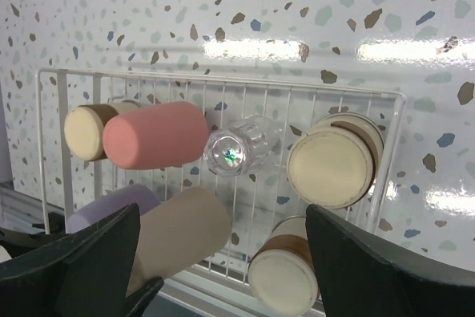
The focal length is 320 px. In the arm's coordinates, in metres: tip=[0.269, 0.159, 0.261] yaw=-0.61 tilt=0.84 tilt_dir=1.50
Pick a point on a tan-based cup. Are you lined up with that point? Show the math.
Tan-based cup: at (283, 283)
Spot straight below the gripper: (297, 172)
Offset right in the picture ≈ -0.009 m
Offset up in the picture ≈ -0.102 m
Picture right, in the arm's axes = (cos(yaw), sin(yaw)) = (cos(-0.61), sin(-0.61)) = (0.820, -0.573)
Picture up, in the arm's axes = (-sin(yaw), cos(yaw)) = (0.573, 0.820)
Move = offset right * picture right + offset up * picture up = -0.009 * (0.820, -0.573) + (-0.102) * (0.573, 0.820) = (-0.066, -0.078) m
Goal = tip + move = (0.269, 0.159) + (-0.066, -0.078) = (0.203, 0.081) m
Distance to move = sqrt((-0.066)^2 + (-0.078)^2) = 0.102 m
Lined up (within 0.02 m)? 0.102 >= 0.02, so no
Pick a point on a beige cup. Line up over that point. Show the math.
Beige cup: at (187, 229)
Spot straight below the gripper: (297, 172)
Offset right in the picture ≈ -0.112 m
Offset up in the picture ≈ -0.070 m
Picture right, in the arm's axes = (cos(yaw), sin(yaw)) = (cos(-0.61), sin(-0.61)) = (0.820, -0.573)
Picture up, in the arm's axes = (-sin(yaw), cos(yaw)) = (0.573, 0.820)
Move = offset right * picture right + offset up * picture up = -0.112 * (0.820, -0.573) + (-0.070) * (0.573, 0.820) = (-0.132, 0.007) m
Goal = tip + move = (0.269, 0.159) + (-0.132, 0.007) = (0.137, 0.166) m
Distance to move = sqrt((-0.132)^2 + 0.007^2) = 0.132 m
Lined up to begin with (within 0.02 m)? 0.132 >= 0.02, so no
